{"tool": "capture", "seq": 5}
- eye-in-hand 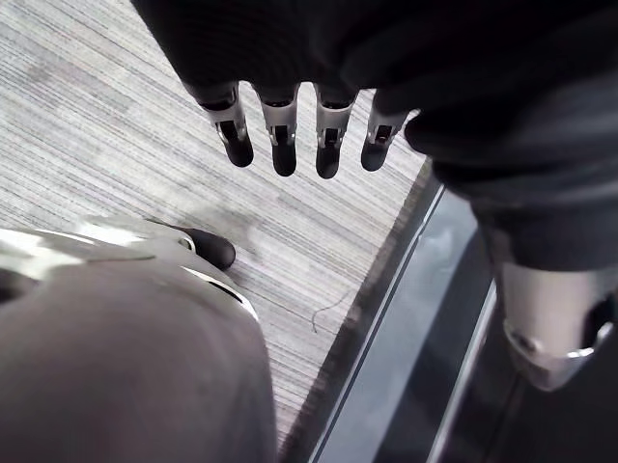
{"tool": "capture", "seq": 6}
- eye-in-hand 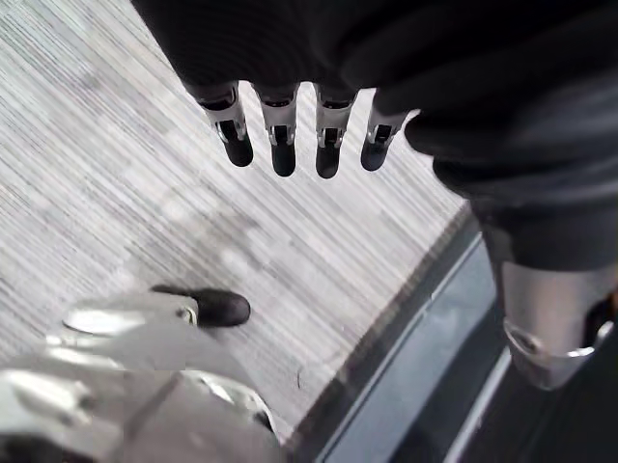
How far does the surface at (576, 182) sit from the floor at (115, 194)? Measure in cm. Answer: 63.7
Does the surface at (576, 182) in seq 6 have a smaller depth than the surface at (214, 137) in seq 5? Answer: Yes
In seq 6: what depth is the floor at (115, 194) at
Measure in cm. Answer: 53.4
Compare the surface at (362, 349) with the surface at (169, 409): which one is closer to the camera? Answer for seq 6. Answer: surface at (169, 409)
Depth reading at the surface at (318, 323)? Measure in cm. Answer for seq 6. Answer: 60.0
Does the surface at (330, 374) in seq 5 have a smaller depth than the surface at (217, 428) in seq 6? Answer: No
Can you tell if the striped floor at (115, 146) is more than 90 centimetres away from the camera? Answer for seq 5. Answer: No
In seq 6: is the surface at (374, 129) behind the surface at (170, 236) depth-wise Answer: No
